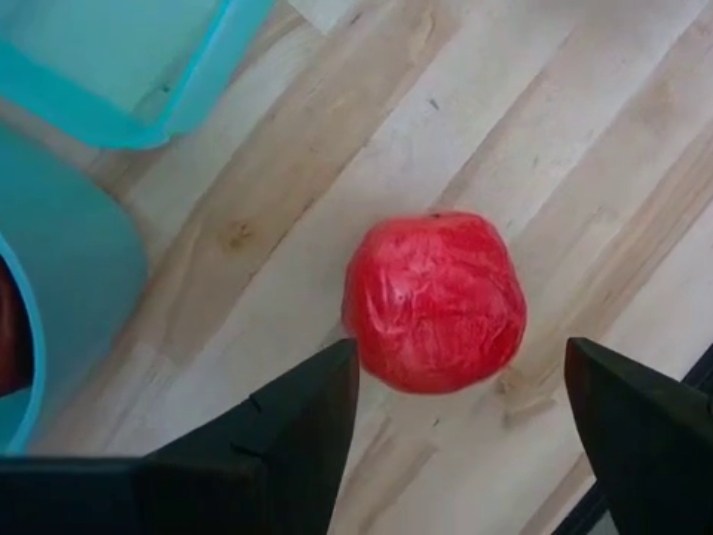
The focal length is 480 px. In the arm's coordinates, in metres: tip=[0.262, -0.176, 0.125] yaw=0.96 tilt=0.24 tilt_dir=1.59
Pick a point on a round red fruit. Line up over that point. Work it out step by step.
Round red fruit: at (434, 302)
Spot straight below the gripper: (416, 286)
Error right in the picture ≈ 0.006 m
Error up in the picture ≈ -0.005 m
Picture right, in the arm's axes = (cos(yaw), sin(yaw)) = (cos(0.96), sin(0.96)) = (0.574, 0.819)
Picture up, in the arm's axes = (-sin(yaw), cos(yaw)) = (-0.819, 0.574)
Move = error right × picture right + error up × picture up = 0.006 × (0.574, 0.819) + (-0.005) × (-0.819, 0.574) = (0.008, 0.002) m
Goal = tip + move = (0.262, -0.176) + (0.008, 0.002) = (0.270, -0.174) m
Distance to move = √(0.008² + 0.002²) = 0.008 m
Lined up already (within 0.02 m)? 0.008 < 0.02, so yes
